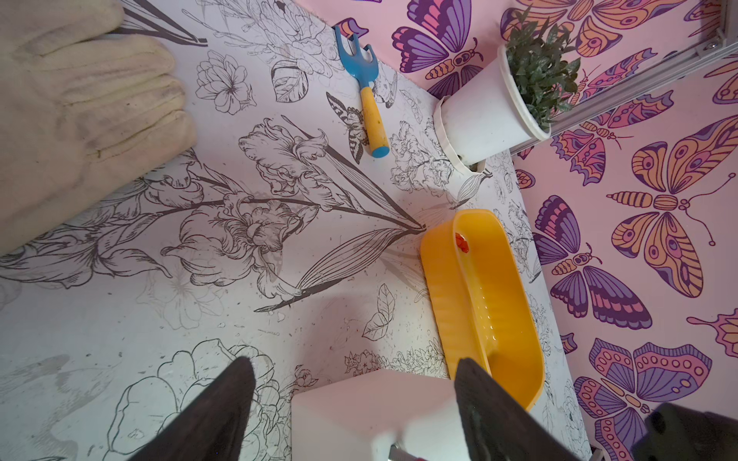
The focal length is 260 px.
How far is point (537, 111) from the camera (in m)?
0.420
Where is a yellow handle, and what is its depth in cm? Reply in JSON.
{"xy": [373, 119], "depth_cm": 36.0}
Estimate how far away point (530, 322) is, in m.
0.392
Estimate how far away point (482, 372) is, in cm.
8.2
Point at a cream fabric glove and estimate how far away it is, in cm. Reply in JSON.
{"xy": [96, 122], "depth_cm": 17.8}
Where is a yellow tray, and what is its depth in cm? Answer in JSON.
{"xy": [488, 314], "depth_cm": 43.4}
